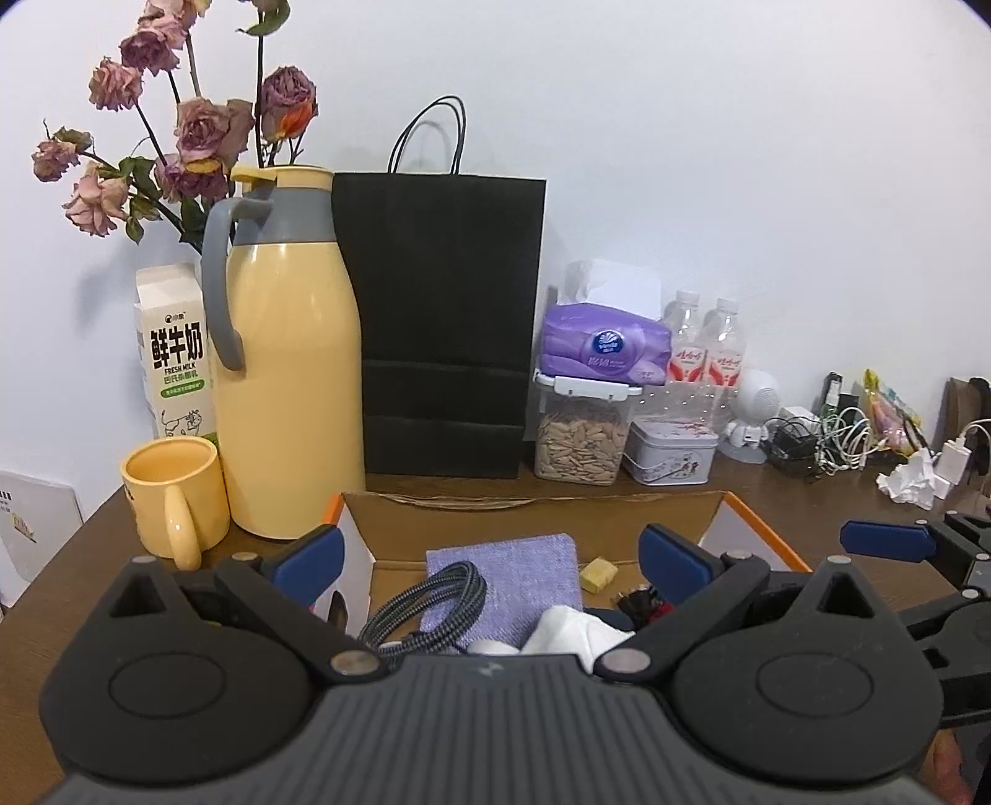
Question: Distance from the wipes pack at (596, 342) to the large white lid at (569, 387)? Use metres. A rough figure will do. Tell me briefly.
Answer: Straight-line distance, the large white lid at (569, 387) to the wipes pack at (596, 342): 0.05 m.

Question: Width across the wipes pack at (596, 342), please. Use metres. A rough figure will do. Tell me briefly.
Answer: To grasp the wipes pack at (596, 342), the gripper must open about 0.08 m.

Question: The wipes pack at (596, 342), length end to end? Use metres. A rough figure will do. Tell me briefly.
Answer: The longest visible dimension of the wipes pack at (596, 342) is 0.14 m.

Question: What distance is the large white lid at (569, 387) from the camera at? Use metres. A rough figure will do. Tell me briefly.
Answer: The large white lid at (569, 387) has a depth from the camera of 0.47 m.

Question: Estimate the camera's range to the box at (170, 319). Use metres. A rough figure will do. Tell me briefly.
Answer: In this image, the depth of the box at (170, 319) is roughly 0.38 m.

